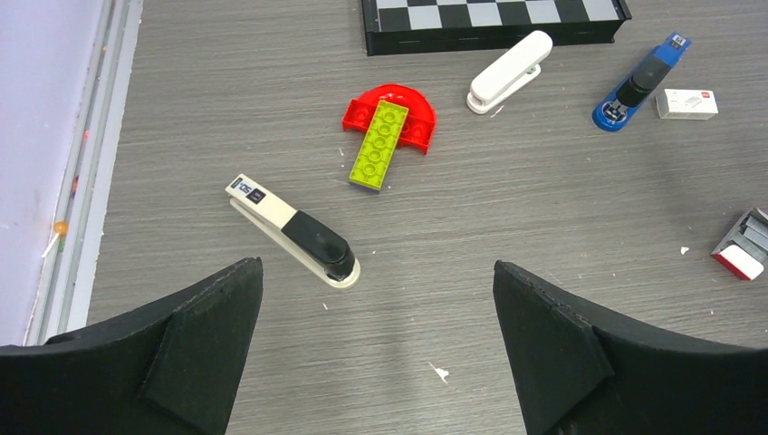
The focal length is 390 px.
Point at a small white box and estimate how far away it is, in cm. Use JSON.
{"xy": [681, 103], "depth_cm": 43.7}
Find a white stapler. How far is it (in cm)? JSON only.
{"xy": [510, 72], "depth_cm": 41.1}
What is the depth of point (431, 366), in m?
0.35
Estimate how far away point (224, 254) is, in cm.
38.3
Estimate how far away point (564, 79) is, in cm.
46.4
